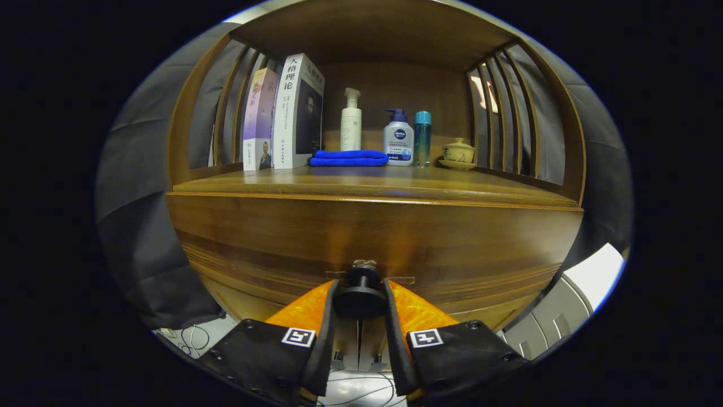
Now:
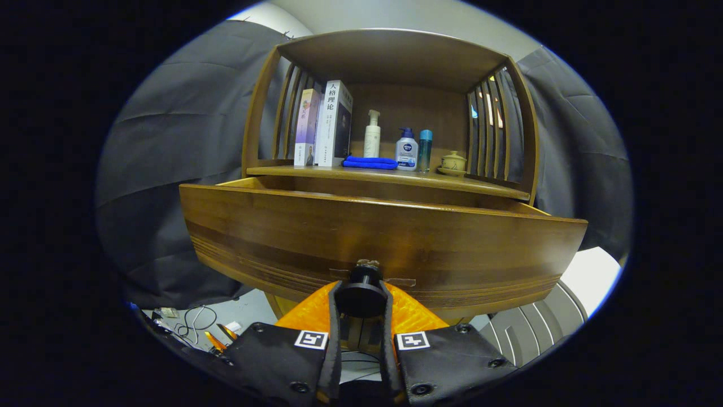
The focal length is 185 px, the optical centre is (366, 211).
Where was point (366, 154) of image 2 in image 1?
[343, 146]
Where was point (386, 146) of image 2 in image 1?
[370, 134]
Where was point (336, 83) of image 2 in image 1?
[298, 57]
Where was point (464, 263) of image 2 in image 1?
moved
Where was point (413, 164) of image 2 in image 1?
[409, 156]
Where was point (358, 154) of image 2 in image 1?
[333, 147]
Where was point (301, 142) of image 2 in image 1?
[250, 138]
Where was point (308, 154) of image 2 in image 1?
[261, 153]
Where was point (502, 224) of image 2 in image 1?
moved
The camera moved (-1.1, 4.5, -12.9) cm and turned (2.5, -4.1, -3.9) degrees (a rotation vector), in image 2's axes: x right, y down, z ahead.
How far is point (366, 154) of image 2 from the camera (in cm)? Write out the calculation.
In image 1: (343, 146)
Lens distortion: too large to triangulate
Depth by eye ≈ 47.4 cm
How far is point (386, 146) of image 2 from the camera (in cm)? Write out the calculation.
In image 1: (370, 134)
Lens distortion: too large to triangulate
Depth by eye ≈ 55.3 cm
